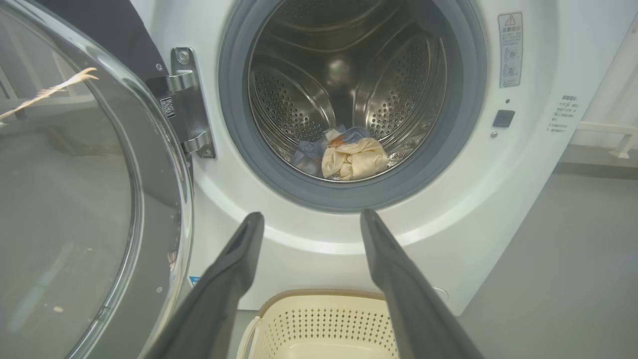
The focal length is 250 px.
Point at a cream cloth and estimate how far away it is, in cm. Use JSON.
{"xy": [353, 160], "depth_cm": 44.1}
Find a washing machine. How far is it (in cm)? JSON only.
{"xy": [275, 65], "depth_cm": 55.2}
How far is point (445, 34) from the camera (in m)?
0.261
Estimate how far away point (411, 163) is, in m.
0.368
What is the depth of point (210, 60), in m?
0.266
